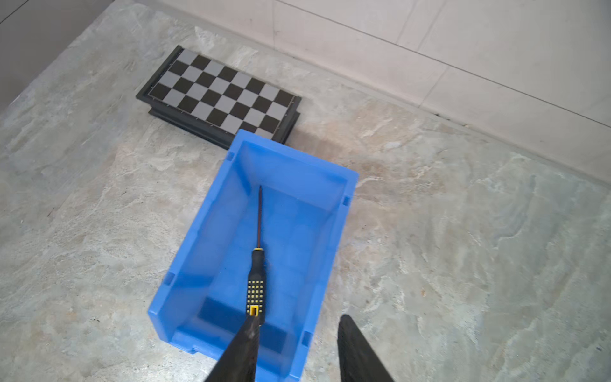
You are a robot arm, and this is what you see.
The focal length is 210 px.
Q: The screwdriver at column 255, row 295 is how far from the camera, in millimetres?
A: It's roughly 292mm from the lens.
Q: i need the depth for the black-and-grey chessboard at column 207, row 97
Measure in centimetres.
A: The camera is 38.0cm from the black-and-grey chessboard at column 207, row 97.
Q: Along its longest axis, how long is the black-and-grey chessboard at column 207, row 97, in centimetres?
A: It comes to about 27.2cm.
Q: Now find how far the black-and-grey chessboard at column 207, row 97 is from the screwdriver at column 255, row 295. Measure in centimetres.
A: About 32.0cm apart.
